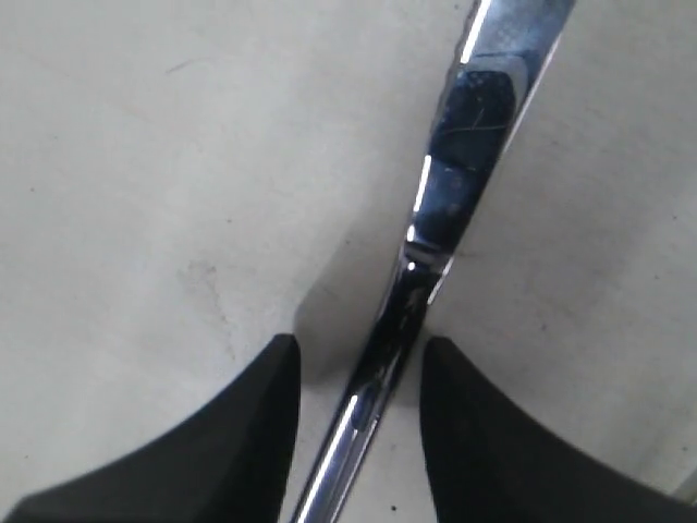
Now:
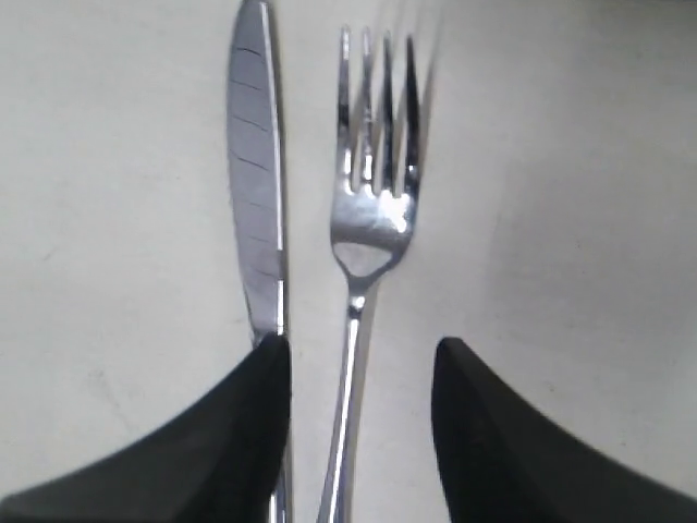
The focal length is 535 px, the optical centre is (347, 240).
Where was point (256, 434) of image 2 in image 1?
on the gripper
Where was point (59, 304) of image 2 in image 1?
[181, 149]
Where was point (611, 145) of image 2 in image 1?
out of view
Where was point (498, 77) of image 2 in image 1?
out of view
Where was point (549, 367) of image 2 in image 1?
out of view
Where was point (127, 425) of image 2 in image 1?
[238, 350]
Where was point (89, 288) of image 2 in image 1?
[243, 139]
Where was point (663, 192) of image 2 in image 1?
out of view
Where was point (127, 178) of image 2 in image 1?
out of view
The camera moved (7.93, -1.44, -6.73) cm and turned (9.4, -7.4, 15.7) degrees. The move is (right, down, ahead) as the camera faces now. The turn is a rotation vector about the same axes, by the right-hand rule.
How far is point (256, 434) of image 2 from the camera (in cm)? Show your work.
Same point in image 1: it moves with the camera, so can't triangulate
Depth ≈ 8.6 cm
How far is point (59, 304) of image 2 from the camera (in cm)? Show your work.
Same point in image 1: (181, 149)
Lens distortion: small
With the camera's turn undone = (181, 149) rotated by (-9.4, 7.4, -15.7) degrees = (249, 275)
Disparity in x = 249 - 59 = 190 px
Pixels from centre = 249 - 347 = -98 px
Depth = (focal length × move right - pixels from centre × move ahead) / disparity = (535 × 7.93 - (-98) × (-6.73)) / 190 = (4242.55 - 659.54) / 190 = 3583.01 / 190 = 18.9 cm
